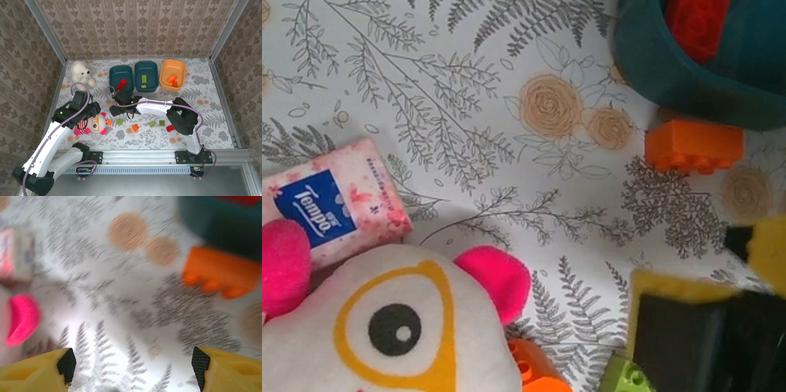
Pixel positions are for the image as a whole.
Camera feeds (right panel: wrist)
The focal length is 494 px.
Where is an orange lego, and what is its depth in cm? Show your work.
Pixel: (694, 145)
Opposite edges: (644, 142), (744, 151)
Apparent size = √((744 - 644)² + (151 - 142)²) = 100 px
Actual size ≈ 5.8 cm
Distance from the camera = focal length × actual size / apparent size = 494 × 5.8 / 100 = 28.7 cm
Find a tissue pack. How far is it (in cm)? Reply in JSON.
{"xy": [319, 206], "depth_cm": 23.5}
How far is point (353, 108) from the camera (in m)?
0.271
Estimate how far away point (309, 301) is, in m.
0.205
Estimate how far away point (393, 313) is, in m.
0.194
